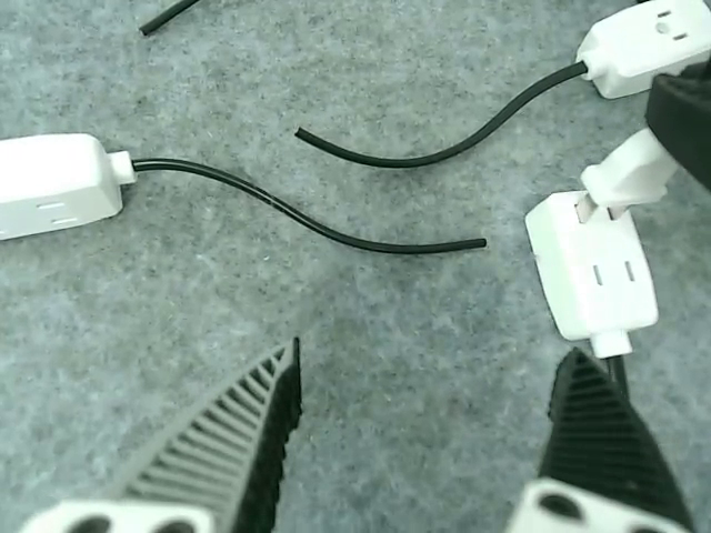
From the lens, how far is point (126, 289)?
0.172 m

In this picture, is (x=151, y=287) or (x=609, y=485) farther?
(x=151, y=287)

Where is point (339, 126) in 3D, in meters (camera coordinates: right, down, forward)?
(-0.006, -0.056, 0.200)

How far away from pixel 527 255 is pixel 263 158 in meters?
0.106

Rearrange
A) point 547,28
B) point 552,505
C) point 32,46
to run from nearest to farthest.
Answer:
point 552,505, point 32,46, point 547,28

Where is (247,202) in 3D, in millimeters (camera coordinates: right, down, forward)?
(-40, -24, 186)

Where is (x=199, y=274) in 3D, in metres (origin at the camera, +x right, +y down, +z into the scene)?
(-0.054, 0.003, 0.176)

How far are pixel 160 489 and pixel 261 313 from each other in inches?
3.74

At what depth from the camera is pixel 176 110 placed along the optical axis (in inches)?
7.73

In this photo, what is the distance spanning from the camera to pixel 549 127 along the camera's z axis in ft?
0.682

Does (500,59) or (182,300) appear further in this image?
(500,59)

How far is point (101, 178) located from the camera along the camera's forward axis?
0.159m

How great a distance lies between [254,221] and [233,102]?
5.2cm

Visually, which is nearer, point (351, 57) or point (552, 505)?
point (552, 505)

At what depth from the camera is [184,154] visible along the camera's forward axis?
7.50 inches

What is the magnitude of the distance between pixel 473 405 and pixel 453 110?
11.8 cm

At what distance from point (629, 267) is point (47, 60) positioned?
0.230m

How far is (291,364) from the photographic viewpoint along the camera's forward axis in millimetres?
113

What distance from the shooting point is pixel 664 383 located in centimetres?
17.7

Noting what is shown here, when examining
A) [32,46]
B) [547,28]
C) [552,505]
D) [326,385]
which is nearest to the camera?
[552,505]

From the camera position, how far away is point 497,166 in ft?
0.655

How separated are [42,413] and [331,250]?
0.349 feet

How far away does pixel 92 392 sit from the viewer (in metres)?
0.160
